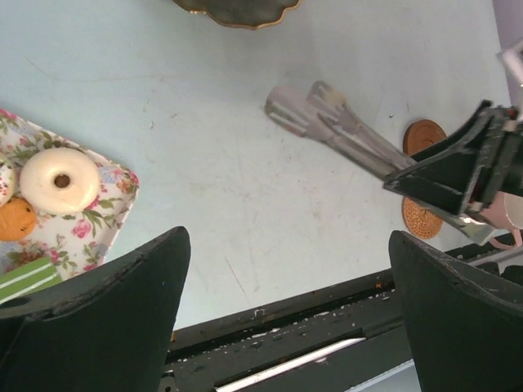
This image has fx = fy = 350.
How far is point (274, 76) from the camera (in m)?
0.509
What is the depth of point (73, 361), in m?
0.072
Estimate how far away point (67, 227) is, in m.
0.373
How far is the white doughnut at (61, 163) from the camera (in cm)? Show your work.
Real size: about 6.7 cm
Opposite edges: (60, 148), (60, 214)
Apparent size = 214 - 148 = 66 px
Distance from the camera = focal length * real size / apparent size = 350 * 6.7 / 66 = 35.5 cm
